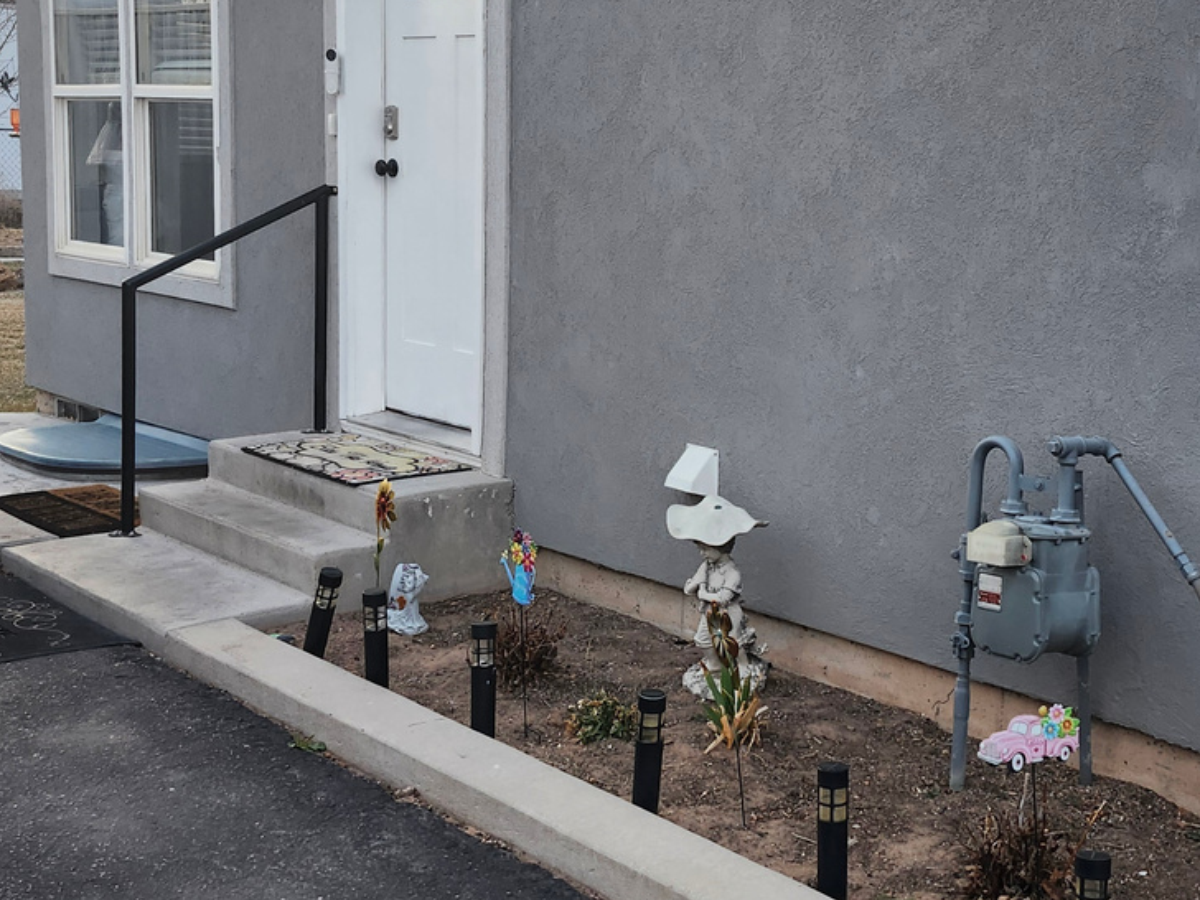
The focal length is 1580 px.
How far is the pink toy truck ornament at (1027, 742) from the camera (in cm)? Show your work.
Opposite edges: (977, 755), (1078, 728)
Physical span ~ 24.4 cm
Span in pixels = sqrt((1078 - 977)**2 + (755 - 728)**2) = 105 px
Depth = focal length * physical span / span in pixels = 1580 * 24.4 / 105 = 367.2 cm
